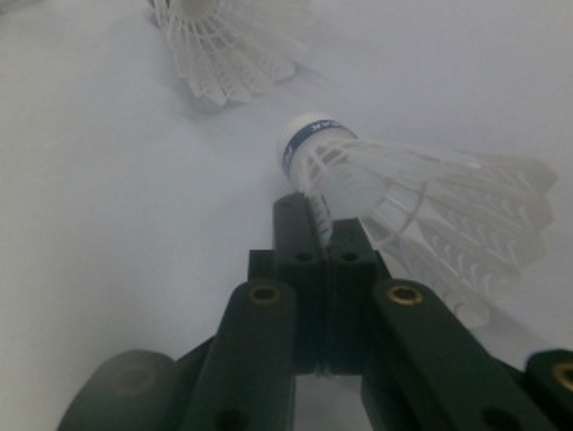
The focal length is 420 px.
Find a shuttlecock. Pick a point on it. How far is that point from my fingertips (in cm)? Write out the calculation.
Where the fingertips would meet: pixel (304, 225), depth: about 11.2 cm
Shuttlecock: pixel (429, 206), depth: about 10.9 cm
Ahead = object depth - fingertip depth = 10.9 - 11.2 = -0.3 cm
Right of the fingertips: about 3.3 cm
Down from the fingertips: about -0.5 cm
Straight-line distance = sqrt(ahead^2 + right^2 + down^2) = sqrt((-0.3)^2 + 3.3^2 + (-0.5)^2) = 3.4 cm
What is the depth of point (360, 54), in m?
0.195
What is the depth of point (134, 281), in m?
0.136
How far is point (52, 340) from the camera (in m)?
0.128
